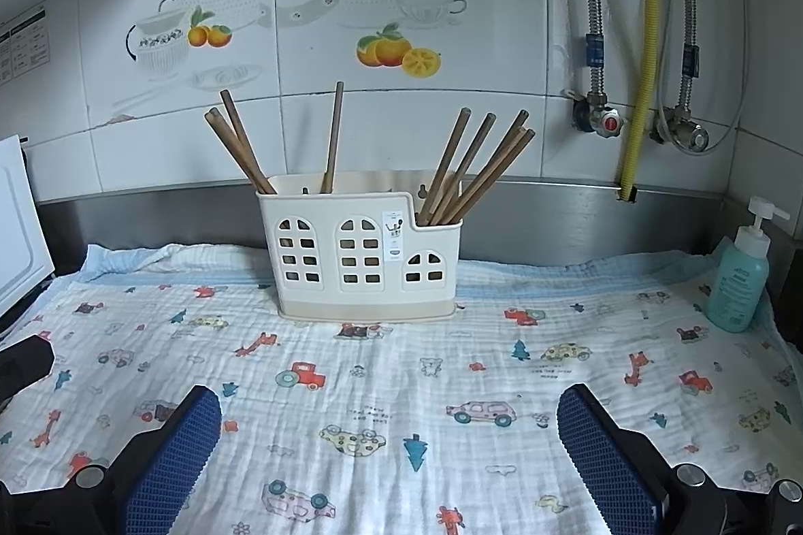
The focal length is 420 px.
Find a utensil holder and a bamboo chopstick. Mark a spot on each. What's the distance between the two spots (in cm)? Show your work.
Utensil holder: pixel (351, 255), depth ≈ 40.0 cm
Bamboo chopstick: pixel (328, 175), depth ≈ 41.9 cm
Offset across the image ≈ 8.7 cm
Depth offset = 41.9 - 40.0 = 1.9 cm
Straight-line distance = √(offset across the image² + depth offset²) = √(8.7² + 1.9²) = 8.9 cm
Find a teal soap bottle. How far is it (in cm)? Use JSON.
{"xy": [744, 265], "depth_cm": 34.8}
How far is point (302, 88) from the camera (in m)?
0.47
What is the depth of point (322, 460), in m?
0.28
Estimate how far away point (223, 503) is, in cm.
24.6
